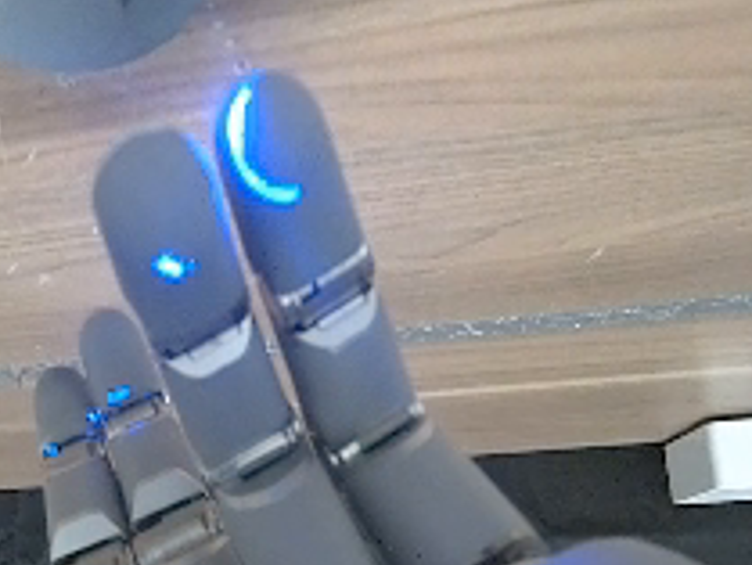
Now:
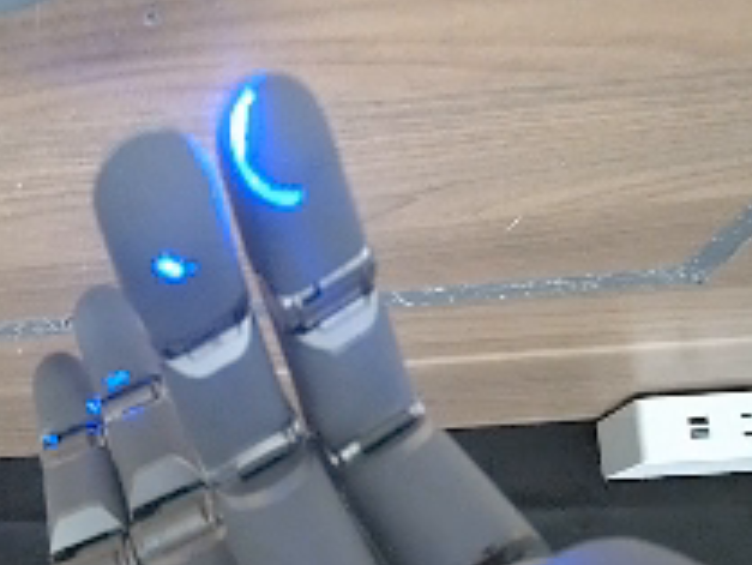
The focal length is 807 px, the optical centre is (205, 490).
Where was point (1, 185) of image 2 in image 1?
[78, 230]
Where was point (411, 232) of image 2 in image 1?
[487, 264]
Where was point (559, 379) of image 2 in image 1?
[629, 404]
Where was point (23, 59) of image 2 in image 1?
[110, 110]
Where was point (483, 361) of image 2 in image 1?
[551, 388]
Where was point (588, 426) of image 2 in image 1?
[655, 450]
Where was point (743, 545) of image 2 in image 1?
out of view
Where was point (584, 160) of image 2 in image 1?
[675, 190]
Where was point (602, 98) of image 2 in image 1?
[700, 130]
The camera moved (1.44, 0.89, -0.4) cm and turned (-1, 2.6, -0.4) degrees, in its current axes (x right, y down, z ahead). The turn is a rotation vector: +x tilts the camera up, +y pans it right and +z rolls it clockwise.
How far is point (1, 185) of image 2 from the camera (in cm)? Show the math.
Match in image 1: (78, 230)
Lens distortion: small, but non-square pixels can throw off triangulation
Depth by eye ≈ 27.5 cm
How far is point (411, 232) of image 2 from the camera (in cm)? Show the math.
Match in image 1: (487, 264)
Lens distortion: small, but non-square pixels can throw off triangulation
Depth by eye ≈ 31.9 cm
